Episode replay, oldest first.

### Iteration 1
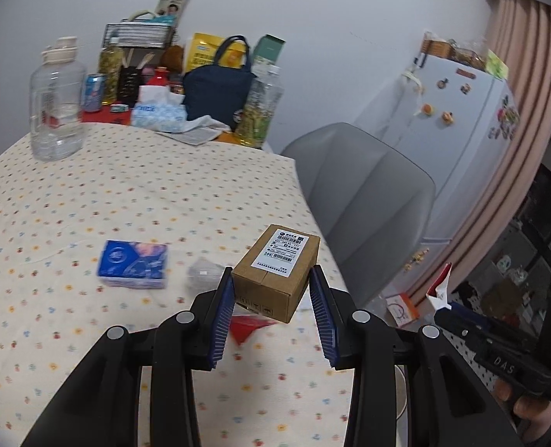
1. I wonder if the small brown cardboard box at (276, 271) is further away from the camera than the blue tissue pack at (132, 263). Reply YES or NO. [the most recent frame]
NO
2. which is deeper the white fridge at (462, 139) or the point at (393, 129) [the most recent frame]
The point at (393, 129)

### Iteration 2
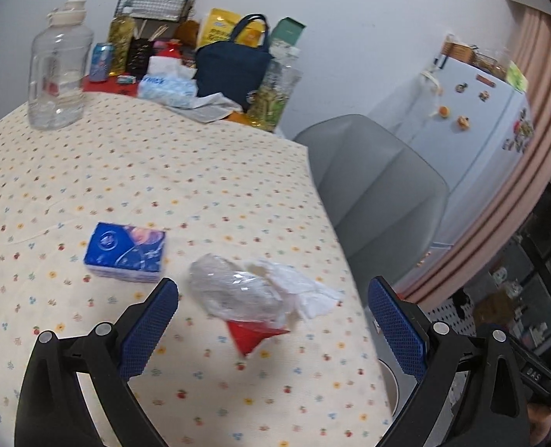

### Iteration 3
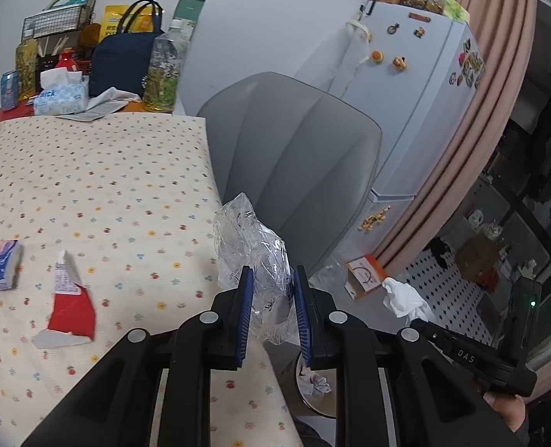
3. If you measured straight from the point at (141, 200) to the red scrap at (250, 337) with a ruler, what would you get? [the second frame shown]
195 mm
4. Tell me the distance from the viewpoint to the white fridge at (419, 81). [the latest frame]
670 mm
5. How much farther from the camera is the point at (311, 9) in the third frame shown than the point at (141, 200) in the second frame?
480 mm
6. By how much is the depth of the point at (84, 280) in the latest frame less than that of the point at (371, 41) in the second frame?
611 mm
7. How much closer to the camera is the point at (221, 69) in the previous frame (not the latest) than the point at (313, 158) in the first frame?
172 mm
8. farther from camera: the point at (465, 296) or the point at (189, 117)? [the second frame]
The point at (465, 296)
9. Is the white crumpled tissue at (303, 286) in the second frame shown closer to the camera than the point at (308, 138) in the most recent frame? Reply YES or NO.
YES
